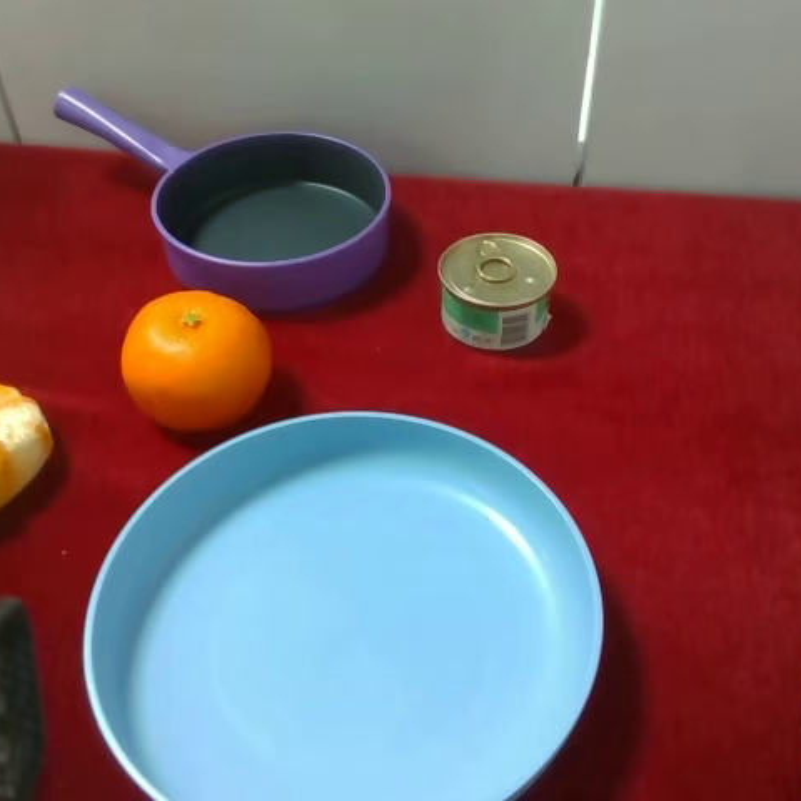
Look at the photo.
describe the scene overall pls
A few kitchen items and some fruit are spread out on a red cloth against a pale wall. A light blue round dish takes up the foreground, with an orange fruit, a purple pan and a small ring-pull can behind it. Something dark and a partly peeled fruit are cut off at the left edge.

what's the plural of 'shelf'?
The plural of 'shelf' is 'shelves'.

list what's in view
A purple pan with a handle, a small tin can, a whole orange fruit, part of a peeled-looking one, a light blue round dish and a dark object at the edge, all on a red cloth.

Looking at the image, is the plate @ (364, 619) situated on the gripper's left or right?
left

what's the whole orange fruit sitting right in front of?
the purple pan

